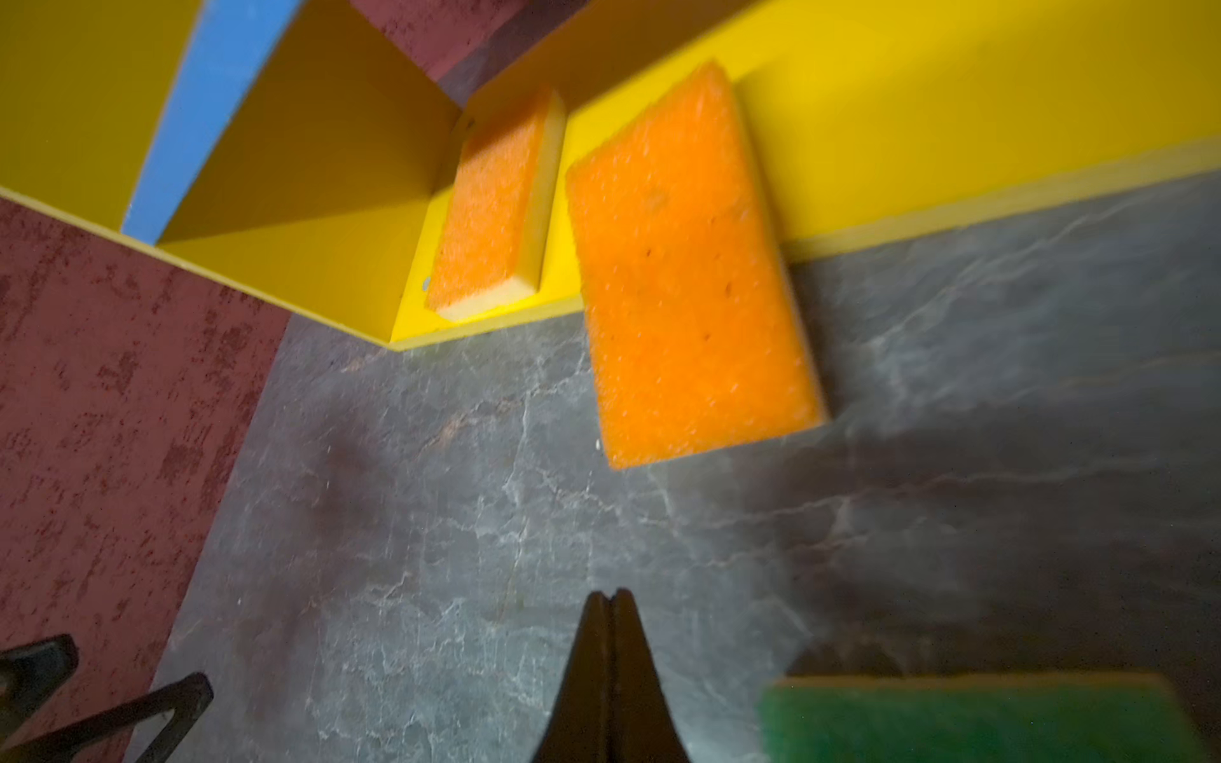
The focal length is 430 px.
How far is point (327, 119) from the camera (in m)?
0.271
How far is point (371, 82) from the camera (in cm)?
29.4
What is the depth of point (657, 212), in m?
0.150
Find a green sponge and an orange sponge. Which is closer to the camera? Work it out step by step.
Green sponge: at (1057, 716), depth: about 7.5 cm
Orange sponge: at (706, 379), depth: about 12.7 cm
Comparison: 7.5 < 12.7
Closer: green sponge
